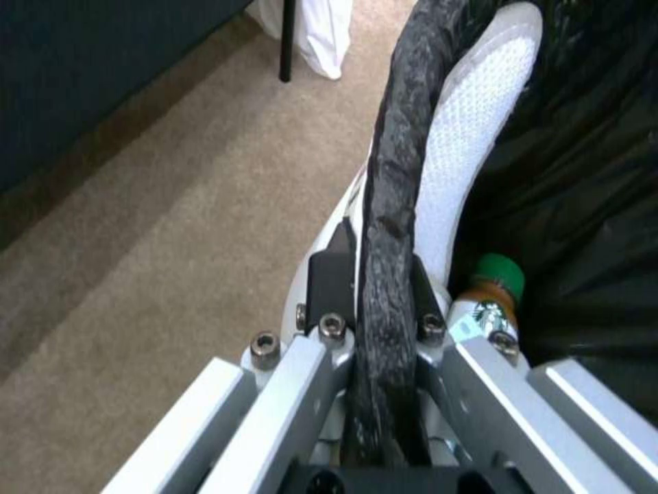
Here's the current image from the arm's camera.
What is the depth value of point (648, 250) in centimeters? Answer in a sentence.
Point (648, 250) sits about 22.0 cm away.
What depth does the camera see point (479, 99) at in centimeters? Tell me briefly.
Around 15.0 cm.
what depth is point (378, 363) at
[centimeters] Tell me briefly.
Depth: 9.3 cm.
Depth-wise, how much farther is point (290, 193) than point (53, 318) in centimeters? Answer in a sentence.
It's 16.4 cm farther away.
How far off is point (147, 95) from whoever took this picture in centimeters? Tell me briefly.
62.0 cm.
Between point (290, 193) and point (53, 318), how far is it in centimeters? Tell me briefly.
Just about 36.2 cm.
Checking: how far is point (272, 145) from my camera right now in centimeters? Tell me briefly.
63.1 cm or so.
